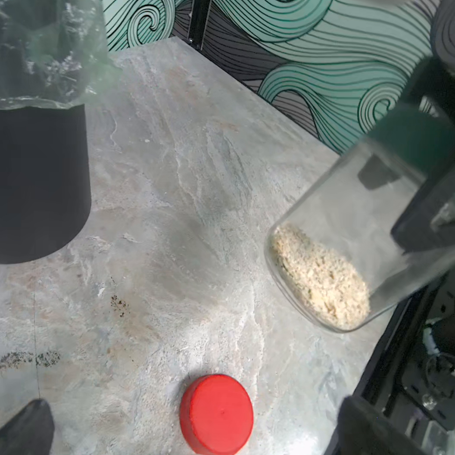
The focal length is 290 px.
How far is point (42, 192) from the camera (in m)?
0.28
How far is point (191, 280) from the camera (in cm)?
38.2
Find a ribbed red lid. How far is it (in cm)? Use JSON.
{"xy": [216, 405], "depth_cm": 28.3}
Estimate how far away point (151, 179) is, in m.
0.46
